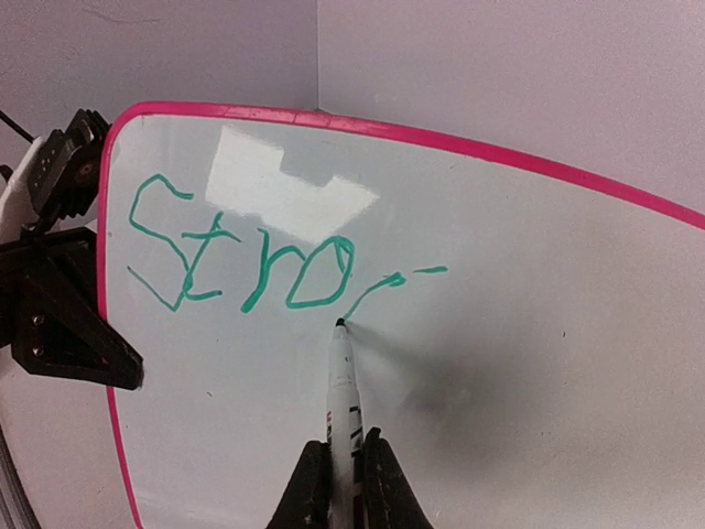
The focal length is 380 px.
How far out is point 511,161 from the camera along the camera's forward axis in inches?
4.49

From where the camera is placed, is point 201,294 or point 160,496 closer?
point 201,294

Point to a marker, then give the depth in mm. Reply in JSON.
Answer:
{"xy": [344, 386], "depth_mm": 106}

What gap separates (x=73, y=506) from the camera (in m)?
0.235

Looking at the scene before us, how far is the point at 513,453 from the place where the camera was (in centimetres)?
13.3

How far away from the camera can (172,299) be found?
0.487 feet

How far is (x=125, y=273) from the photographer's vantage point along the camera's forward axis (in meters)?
0.151

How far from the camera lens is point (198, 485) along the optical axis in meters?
0.171

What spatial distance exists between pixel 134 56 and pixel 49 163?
0.435 meters

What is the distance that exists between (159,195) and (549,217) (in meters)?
0.147

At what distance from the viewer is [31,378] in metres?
0.316

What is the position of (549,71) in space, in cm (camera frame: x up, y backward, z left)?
(25.6, -40.6, -26.9)

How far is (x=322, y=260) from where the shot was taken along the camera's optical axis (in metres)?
0.133

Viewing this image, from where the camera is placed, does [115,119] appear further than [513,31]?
Yes

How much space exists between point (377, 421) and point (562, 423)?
0.251ft

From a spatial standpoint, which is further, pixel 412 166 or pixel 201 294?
pixel 201 294

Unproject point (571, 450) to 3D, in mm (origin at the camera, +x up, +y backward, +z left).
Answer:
(-78, -128, -96)

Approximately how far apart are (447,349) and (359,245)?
0.161ft
